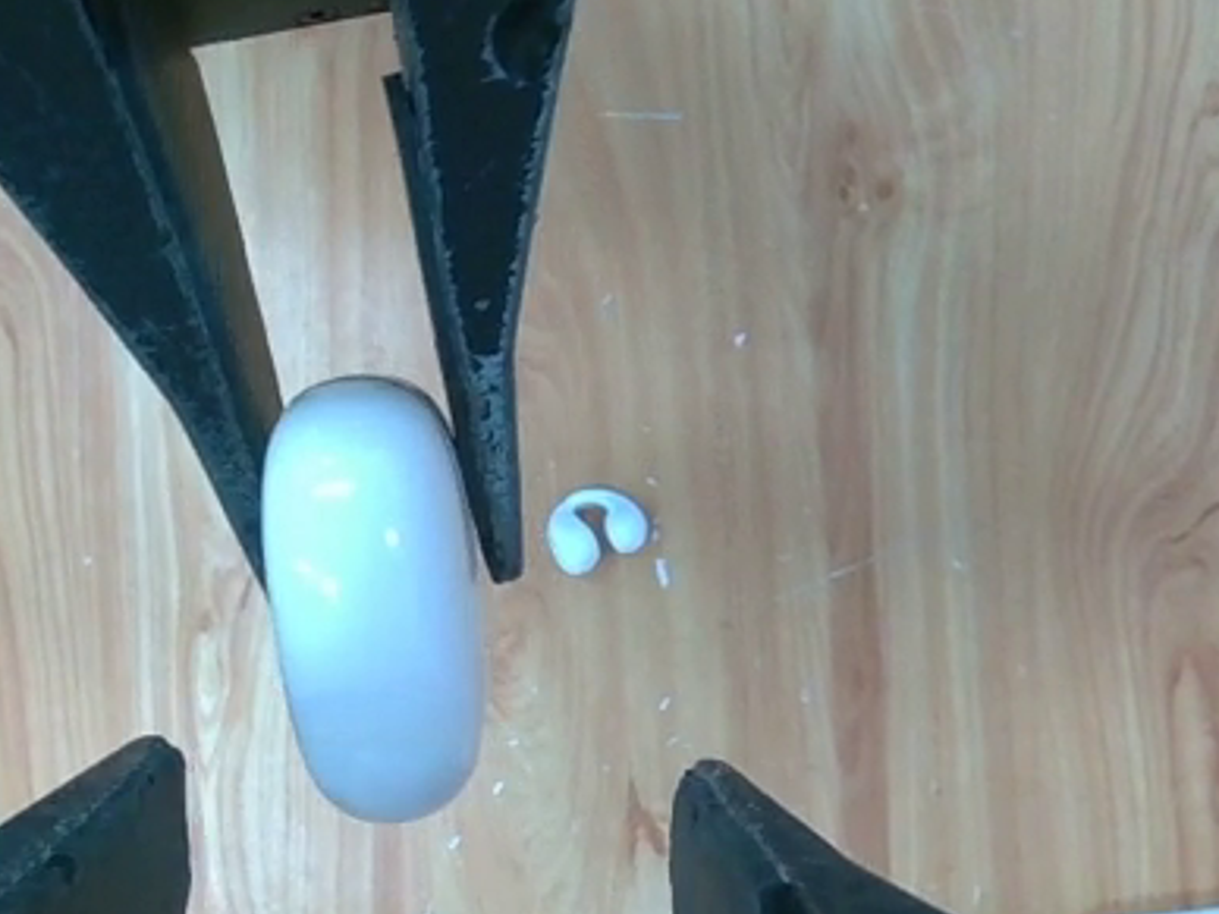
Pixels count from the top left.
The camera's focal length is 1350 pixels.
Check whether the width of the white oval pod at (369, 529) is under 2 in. yes
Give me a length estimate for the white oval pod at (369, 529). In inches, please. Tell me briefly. Best guess, 2.0 in.
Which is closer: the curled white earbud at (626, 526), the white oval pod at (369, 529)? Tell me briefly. The white oval pod is closer to the camera.
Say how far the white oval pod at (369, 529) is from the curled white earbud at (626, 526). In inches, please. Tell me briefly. Just about 9.7 in.
